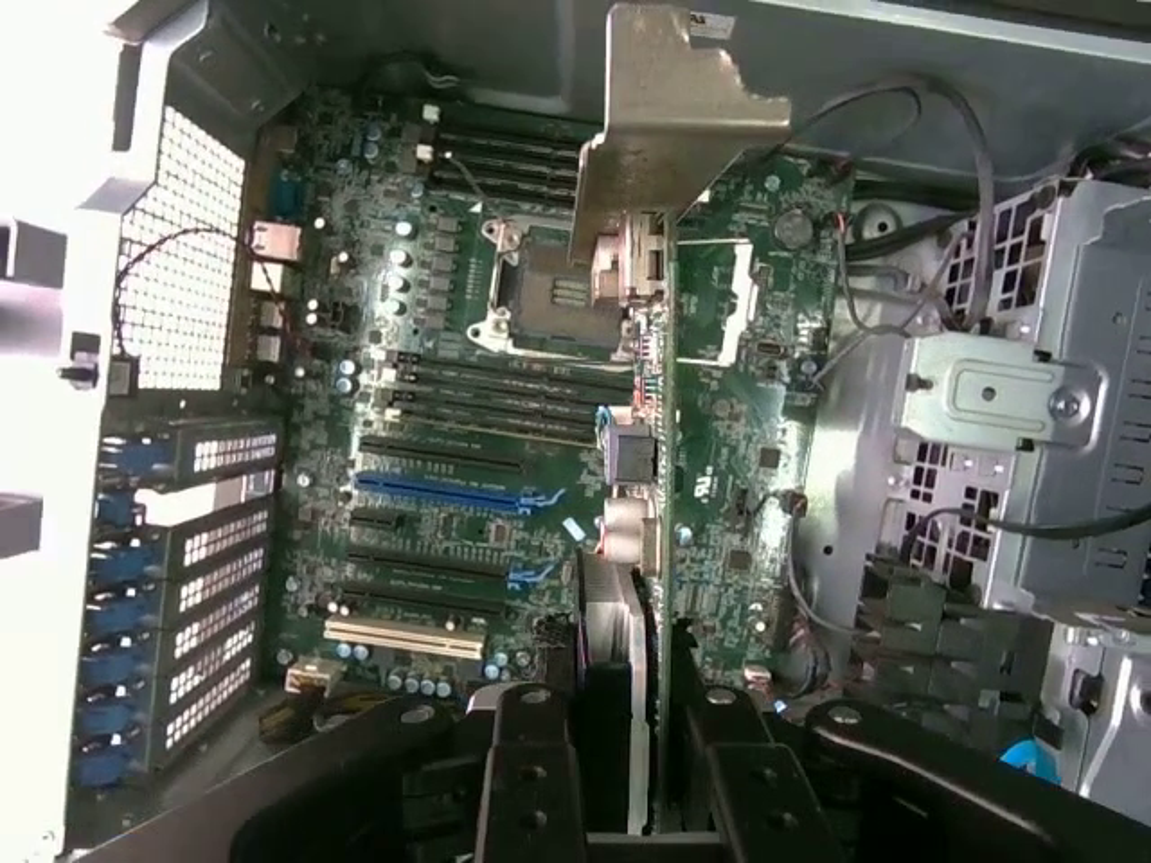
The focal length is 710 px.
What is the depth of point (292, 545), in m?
0.389
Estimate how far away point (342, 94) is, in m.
0.374
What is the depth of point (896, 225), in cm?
39.7
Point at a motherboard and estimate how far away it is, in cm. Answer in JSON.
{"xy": [464, 382], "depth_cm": 38.1}
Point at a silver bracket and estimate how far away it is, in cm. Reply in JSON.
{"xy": [977, 391], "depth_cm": 30.6}
